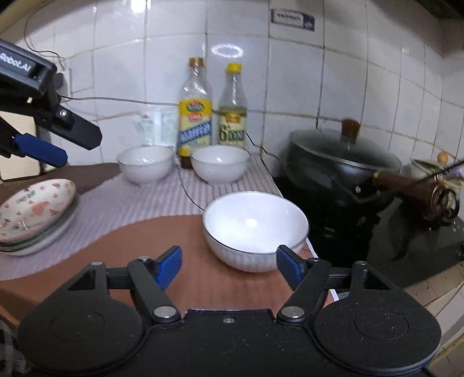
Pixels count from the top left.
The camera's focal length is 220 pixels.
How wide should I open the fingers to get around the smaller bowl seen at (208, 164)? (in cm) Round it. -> 11 centimeters
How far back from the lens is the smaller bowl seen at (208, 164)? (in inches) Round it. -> 15 inches
